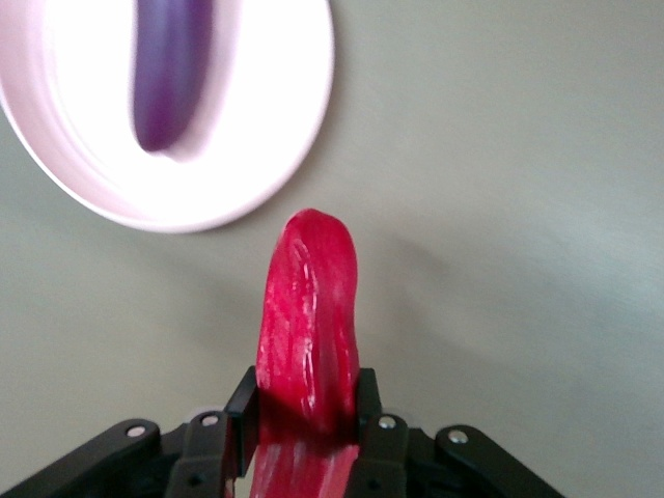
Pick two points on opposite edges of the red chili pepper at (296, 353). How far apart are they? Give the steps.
Physical size ~ 3.3 cm
Opposite edges: (259, 352), (357, 356)
Size in the image = sqrt((357 - 259)**2 + (356 - 352)**2) = 98 px
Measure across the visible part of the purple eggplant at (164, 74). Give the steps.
Physical size ~ 3.5 cm
Opposite edges: (135, 74), (205, 76)
Size in the image = sqrt((205 - 135)**2 + (76 - 74)**2) = 70 px
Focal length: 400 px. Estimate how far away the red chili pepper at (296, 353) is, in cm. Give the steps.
Distance from the camera = focal length * physical size / size in the image = 400 * 3.3 / 98 = 13.5 cm
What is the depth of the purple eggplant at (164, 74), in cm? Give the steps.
Distance from the camera = focal length * physical size / size in the image = 400 * 3.5 / 70 = 20.0 cm
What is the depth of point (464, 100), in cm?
23.1
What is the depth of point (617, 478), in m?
0.269
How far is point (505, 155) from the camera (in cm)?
23.5
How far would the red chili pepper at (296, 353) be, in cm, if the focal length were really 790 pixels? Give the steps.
Distance from the camera = focal length * physical size / size in the image = 790 * 3.3 / 98 = 26.6 cm
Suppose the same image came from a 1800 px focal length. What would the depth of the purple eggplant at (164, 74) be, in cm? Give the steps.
Distance from the camera = focal length * physical size / size in the image = 1800 * 3.5 / 70 = 90.0 cm
